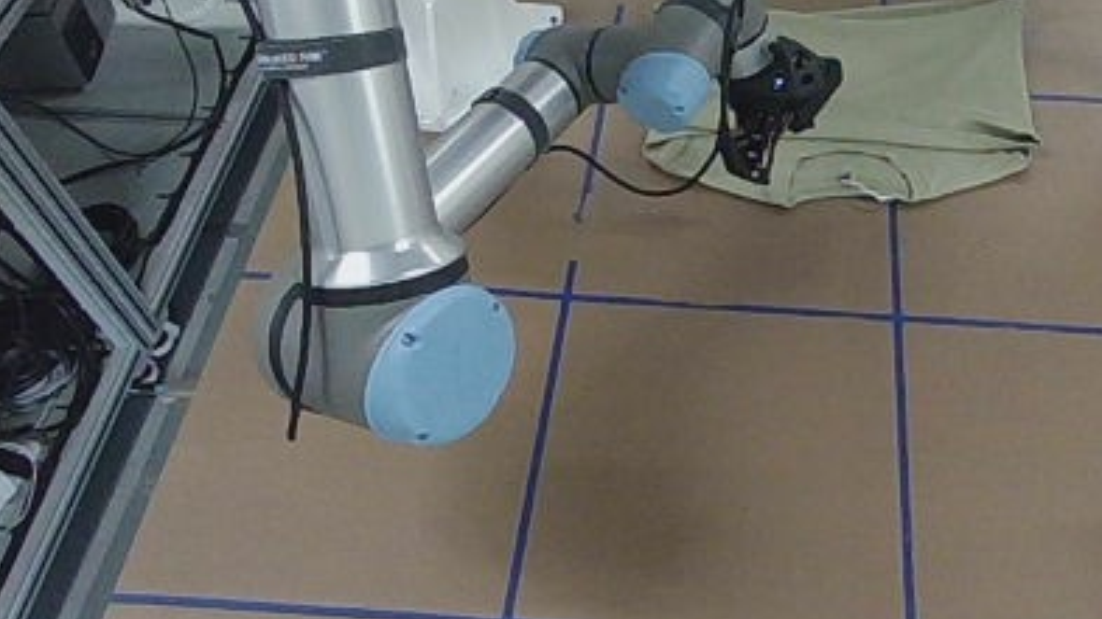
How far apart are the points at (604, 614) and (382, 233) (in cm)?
49.9
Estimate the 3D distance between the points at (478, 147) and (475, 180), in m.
0.033
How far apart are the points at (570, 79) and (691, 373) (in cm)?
36.9
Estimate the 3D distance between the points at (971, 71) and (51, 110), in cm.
216.8
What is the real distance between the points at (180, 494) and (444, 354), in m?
0.577
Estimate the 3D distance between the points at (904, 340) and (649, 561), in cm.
40.2
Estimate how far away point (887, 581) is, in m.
1.048
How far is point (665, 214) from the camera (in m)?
1.327
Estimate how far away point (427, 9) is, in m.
1.323
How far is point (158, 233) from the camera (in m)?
2.230
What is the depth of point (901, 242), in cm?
130.5
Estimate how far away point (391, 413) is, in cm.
69.2
